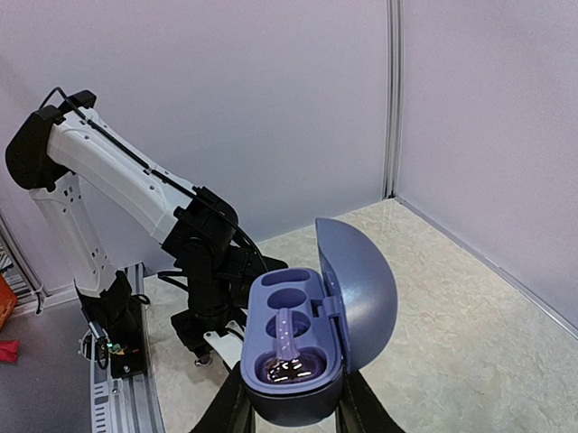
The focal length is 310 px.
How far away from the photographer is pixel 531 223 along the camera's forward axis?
1.615 ft

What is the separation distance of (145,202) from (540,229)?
2.207 ft

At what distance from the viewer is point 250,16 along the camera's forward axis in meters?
0.534

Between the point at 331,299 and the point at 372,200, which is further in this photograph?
the point at 372,200

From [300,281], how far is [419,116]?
29.32 inches

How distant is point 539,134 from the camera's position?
0.427 metres

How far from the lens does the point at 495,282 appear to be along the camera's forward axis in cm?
54.6

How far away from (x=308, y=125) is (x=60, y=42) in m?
0.576

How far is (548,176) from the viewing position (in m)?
0.431

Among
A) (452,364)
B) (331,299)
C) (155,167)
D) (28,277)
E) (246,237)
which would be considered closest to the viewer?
(331,299)

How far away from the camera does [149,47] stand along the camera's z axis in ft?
1.591

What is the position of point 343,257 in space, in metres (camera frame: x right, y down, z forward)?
(0.016, 0.012, 0.090)

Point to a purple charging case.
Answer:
(271, 408)

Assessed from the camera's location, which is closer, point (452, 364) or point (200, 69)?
point (452, 364)

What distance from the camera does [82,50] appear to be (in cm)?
42.8

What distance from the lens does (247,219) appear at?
762 mm

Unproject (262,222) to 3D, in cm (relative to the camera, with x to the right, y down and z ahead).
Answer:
(-7.2, 1.7, 78.5)

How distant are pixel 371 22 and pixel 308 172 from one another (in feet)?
1.385
